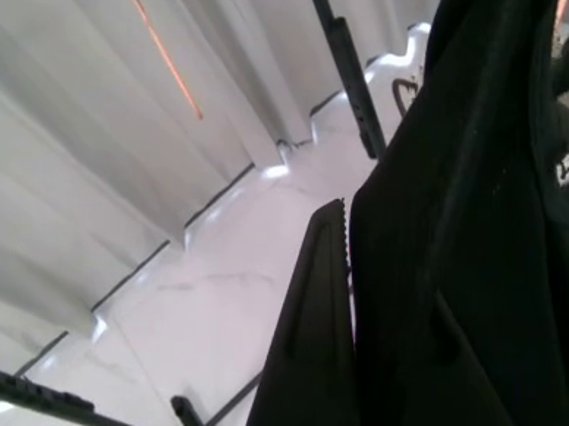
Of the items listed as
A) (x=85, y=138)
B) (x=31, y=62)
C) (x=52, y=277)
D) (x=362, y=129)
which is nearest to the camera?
(x=362, y=129)

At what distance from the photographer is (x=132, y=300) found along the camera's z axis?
60.89 inches

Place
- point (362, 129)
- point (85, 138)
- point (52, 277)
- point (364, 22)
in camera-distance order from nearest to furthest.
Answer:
point (362, 129)
point (85, 138)
point (52, 277)
point (364, 22)

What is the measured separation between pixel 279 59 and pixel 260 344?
82.4 centimetres

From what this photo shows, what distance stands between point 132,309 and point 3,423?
1.641 ft

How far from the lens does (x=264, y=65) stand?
1.417 meters

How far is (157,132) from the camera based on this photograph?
141.1cm

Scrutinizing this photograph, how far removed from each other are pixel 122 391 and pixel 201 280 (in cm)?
38.5

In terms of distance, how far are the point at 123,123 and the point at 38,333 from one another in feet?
2.335

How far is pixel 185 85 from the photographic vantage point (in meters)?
1.338

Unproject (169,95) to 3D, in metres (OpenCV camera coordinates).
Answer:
(-0.319, -0.327, 1.366)

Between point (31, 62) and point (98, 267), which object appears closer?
point (31, 62)

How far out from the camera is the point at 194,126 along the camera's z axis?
1.474 meters

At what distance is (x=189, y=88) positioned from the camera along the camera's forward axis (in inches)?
54.37

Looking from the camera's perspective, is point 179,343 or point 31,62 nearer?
point 31,62

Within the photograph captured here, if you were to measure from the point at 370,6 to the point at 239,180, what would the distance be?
0.726m

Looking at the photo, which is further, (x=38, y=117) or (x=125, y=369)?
(x=125, y=369)

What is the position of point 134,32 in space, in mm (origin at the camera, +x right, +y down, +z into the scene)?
(-367, -443, 1208)

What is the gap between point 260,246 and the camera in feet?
4.873

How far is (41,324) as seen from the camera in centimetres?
141.8

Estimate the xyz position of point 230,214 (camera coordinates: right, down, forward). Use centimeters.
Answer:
(-17.5, 0.6, 160.8)

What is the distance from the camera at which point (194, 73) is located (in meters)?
1.358

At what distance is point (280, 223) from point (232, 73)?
468mm
